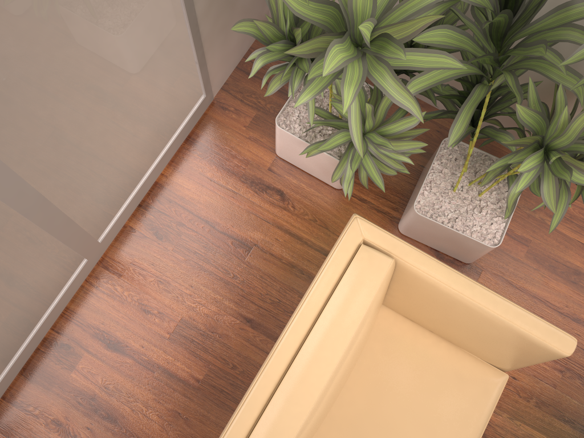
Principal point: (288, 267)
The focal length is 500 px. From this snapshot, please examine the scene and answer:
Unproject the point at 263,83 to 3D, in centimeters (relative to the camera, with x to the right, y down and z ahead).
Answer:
(-9, -66, 179)

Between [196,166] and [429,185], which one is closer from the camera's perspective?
[429,185]

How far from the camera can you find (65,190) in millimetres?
1927

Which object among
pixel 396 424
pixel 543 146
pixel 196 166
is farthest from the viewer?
pixel 196 166

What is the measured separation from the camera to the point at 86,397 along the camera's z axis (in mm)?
2348

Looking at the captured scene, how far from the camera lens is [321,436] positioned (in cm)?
195

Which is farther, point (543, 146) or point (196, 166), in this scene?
point (196, 166)

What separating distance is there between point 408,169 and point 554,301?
0.99 meters

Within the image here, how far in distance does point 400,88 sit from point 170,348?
162 cm

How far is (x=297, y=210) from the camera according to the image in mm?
2588

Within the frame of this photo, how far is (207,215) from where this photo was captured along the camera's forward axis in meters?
2.57

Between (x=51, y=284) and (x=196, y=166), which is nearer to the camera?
(x=51, y=284)

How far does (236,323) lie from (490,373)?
3.79 feet

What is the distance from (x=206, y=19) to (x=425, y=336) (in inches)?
65.3

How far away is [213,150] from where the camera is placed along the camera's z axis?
8.71ft

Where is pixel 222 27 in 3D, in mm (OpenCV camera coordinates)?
(-313, -1139, 2386)

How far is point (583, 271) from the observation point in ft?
8.38

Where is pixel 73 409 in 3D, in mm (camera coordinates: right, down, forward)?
(-994, 655, 2333)

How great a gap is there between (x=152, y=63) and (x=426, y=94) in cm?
117

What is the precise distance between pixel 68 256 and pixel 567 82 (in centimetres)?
200

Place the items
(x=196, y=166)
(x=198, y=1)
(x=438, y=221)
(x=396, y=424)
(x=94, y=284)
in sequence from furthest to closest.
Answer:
(x=196, y=166)
(x=94, y=284)
(x=438, y=221)
(x=198, y=1)
(x=396, y=424)

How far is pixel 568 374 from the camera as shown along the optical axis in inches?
95.7

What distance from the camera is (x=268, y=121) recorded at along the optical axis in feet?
8.87
